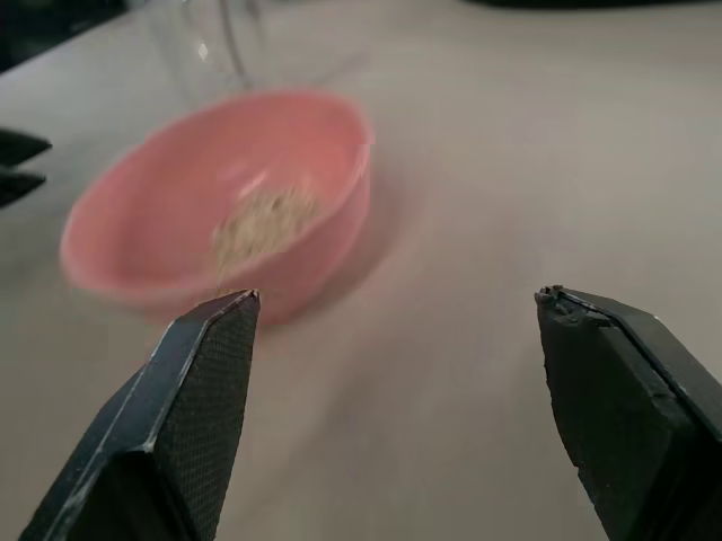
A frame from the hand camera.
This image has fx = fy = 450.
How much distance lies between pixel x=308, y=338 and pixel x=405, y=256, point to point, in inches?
2.2 inches.
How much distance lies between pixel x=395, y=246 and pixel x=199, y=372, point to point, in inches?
5.6 inches.
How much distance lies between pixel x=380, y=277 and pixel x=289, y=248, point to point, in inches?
2.0 inches.
